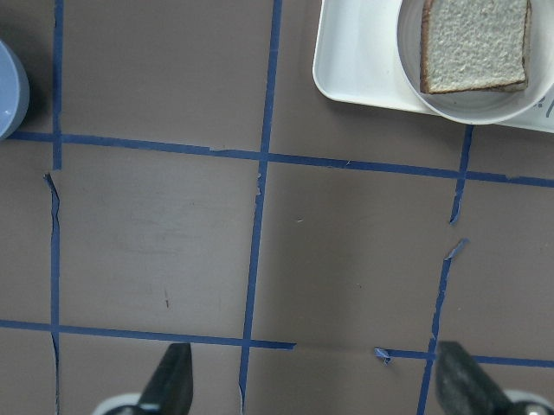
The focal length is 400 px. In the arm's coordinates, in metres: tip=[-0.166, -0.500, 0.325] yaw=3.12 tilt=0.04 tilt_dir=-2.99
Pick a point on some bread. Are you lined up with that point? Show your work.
Bread: at (473, 39)
Going straight down, the gripper lands at: (281, 227)
Offset right in the picture ~ 0.206 m
Offset up in the picture ~ 0.203 m
Picture right, in the arm's axes = (cos(yaw), sin(yaw)) = (cos(3.12), sin(3.12)) = (-1.000, 0.022)
Picture up, in the arm's axes = (-sin(yaw), cos(yaw)) = (-0.022, -1.000)
Move = offset right * picture right + offset up * picture up = 0.206 * (-1.000, 0.022) + 0.203 * (-0.022, -1.000) = (-0.210, -0.198) m
New position = tip + move = (-0.166, -0.500) + (-0.210, -0.198) = (-0.376, -0.698) m
Distance to move = sqrt((-0.210)**2 + (-0.198)**2) = 0.289 m
Lined up (within 0.02 m)? 0.289 >= 0.02, so no
